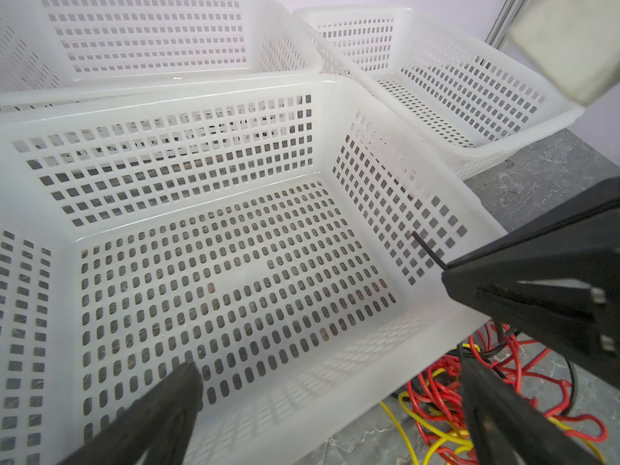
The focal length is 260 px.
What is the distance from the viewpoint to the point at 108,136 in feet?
0.75

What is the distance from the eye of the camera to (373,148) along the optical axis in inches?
10.32

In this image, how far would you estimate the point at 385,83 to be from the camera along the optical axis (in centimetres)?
49.2

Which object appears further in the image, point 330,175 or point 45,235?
point 330,175

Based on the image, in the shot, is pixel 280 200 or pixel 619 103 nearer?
pixel 280 200

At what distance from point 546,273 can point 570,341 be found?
3.5 centimetres

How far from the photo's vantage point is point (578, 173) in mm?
405

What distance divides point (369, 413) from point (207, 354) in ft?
0.44

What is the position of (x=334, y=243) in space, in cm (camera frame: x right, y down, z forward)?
(2.8, 1.0, 28.1)

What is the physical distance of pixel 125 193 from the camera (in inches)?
10.25

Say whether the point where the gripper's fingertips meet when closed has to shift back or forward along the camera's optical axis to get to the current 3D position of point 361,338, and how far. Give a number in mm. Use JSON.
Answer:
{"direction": "forward", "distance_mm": 131}

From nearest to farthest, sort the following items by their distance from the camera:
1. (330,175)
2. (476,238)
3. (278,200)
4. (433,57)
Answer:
(476,238) → (278,200) → (330,175) → (433,57)

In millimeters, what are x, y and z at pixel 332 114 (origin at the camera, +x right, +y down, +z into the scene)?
(27, -125, 294)

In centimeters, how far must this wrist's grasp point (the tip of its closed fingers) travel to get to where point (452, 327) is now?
8.5

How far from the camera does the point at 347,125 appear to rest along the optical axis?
28.8 centimetres

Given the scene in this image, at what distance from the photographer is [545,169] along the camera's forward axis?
1.323 ft

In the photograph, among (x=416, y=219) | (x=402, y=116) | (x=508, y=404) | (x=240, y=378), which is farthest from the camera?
(x=402, y=116)

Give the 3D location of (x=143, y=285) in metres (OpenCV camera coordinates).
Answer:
(-0.147, 0.044, 0.241)

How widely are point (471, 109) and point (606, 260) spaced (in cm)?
43.2

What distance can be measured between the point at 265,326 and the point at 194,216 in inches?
5.41

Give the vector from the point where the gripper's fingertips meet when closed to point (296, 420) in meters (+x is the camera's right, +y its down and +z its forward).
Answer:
(-0.010, 0.024, 0.016)

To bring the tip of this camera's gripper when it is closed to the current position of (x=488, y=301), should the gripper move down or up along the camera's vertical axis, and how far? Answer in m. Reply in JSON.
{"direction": "up", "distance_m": 0.018}

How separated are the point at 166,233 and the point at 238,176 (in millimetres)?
91

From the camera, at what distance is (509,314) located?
0.12 meters

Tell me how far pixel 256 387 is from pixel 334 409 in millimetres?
111

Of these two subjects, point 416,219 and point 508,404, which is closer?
point 508,404

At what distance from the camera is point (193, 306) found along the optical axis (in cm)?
23.4
